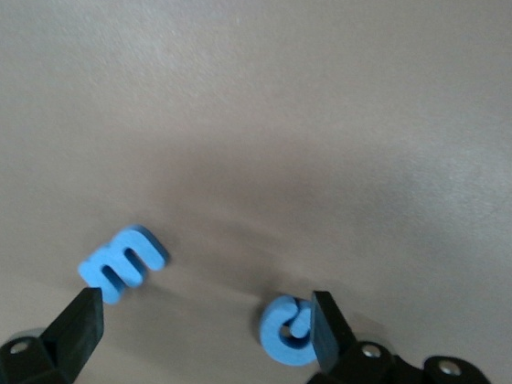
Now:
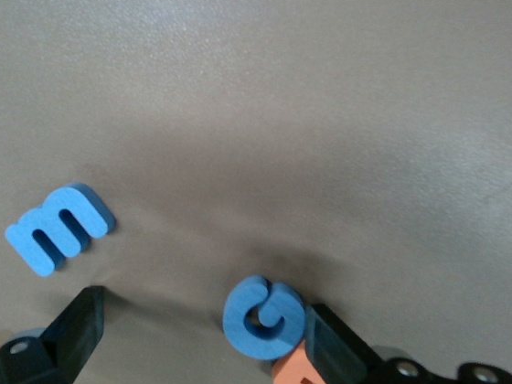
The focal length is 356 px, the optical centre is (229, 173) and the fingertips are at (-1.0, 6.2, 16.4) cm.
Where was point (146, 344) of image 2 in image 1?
[196, 358]
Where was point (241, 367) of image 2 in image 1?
[278, 372]
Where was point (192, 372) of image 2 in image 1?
[235, 380]
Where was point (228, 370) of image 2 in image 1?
[265, 377]
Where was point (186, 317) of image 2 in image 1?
[228, 334]
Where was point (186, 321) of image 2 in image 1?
[229, 337]
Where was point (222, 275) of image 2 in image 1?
[258, 296]
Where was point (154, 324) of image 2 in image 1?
[203, 342]
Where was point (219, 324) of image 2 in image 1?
[258, 338]
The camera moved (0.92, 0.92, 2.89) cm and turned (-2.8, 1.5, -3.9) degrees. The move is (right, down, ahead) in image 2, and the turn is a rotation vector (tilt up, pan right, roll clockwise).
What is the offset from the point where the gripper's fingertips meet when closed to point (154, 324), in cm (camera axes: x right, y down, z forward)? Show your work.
In image 1: (203, 342)
Lens distortion: small
With the camera's turn undone = (203, 342) rotated by (2.8, -1.5, 3.9) degrees = (184, 319)
Shift in x = 184 − 154 = 30 px
Pixels from centre = 184 − 229 = -45 px
Depth = (focal length × move right − pixels from centre × move ahead) ÷ shift = (356 × 0.92 − (-45) × 2.89) ÷ 30 = (327.52 − (-130.05)) ÷ 30 = 457.57 ÷ 30 = 15.3 cm
Right of the camera = (x − centre x) × depth ÷ focal length = (154 − 229) × 15.3 ÷ 356 = -3.2 cm
Down from the camera = (y − centre y) × depth ÷ focal length = (324 − 173) × 15.3 ÷ 356 = 6.5 cm
Offset = (right, down, depth) − fingertips = (-3.2, 6.5, 15.3) − (-1.0, 6.2, 16.4) = (-2.2, 0.3, -1.1) cm
Between the fingers? maybe
